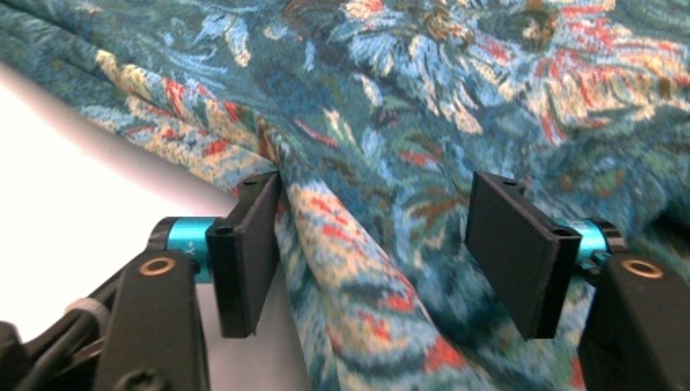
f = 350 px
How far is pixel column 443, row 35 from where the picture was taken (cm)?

15.5 cm

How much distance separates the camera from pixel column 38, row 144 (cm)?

12.9 cm

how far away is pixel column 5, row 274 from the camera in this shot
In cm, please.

10.5 cm

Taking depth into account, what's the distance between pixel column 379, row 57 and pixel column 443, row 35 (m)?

0.040 m

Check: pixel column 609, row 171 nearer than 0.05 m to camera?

No

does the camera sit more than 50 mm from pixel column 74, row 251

Yes

